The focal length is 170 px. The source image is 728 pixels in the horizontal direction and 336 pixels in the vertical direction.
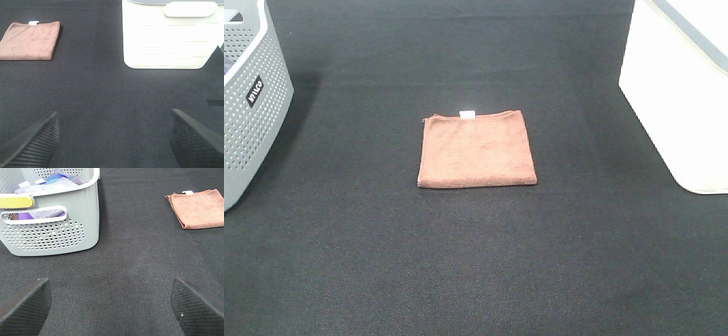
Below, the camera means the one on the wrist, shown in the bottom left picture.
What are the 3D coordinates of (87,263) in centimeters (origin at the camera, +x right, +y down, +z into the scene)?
(-5.6, 4.6, 41.0)

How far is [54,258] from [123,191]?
0.338 metres

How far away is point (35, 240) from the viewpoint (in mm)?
377

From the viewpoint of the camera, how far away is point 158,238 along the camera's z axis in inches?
17.97

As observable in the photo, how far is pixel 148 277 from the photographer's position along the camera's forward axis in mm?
385

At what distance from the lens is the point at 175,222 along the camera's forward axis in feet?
1.631

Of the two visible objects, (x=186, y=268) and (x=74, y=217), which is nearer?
(x=74, y=217)

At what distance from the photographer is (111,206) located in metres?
0.547

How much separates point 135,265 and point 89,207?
171mm

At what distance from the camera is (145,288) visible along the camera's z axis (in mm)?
368

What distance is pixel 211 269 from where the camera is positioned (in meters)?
0.395

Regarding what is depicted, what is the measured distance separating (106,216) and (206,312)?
0.452 m

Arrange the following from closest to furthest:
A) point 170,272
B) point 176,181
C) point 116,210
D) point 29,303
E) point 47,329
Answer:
point 29,303
point 47,329
point 170,272
point 116,210
point 176,181

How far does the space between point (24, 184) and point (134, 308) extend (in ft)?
1.567

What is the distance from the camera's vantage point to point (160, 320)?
32.8 cm

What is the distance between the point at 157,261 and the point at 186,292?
0.319m

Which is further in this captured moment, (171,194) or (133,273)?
(171,194)

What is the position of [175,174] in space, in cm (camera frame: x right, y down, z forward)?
(24.3, -26.3, 65.9)

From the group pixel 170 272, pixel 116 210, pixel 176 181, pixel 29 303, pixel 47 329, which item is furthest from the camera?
pixel 176 181

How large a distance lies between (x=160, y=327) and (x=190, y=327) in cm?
25.2

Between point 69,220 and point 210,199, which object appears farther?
point 210,199

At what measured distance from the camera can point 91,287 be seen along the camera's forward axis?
371 mm

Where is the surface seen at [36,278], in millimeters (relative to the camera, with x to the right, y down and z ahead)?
(-166, 77, 387)
